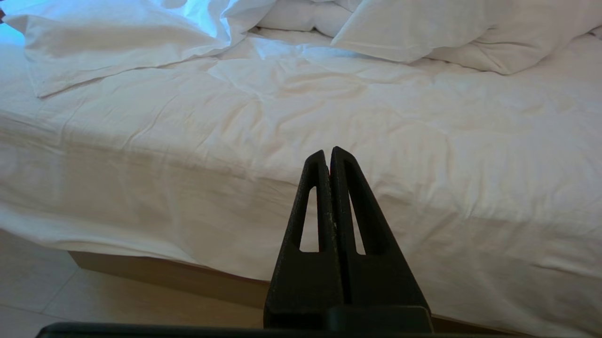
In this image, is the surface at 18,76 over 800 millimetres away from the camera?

No.

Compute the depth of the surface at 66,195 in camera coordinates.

Approx. 529 millimetres.

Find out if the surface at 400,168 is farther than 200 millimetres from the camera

Yes.

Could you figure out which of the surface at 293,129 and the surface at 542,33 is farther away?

The surface at 542,33.

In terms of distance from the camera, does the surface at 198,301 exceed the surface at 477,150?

Yes.

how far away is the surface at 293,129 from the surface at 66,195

Approx. 416 millimetres.

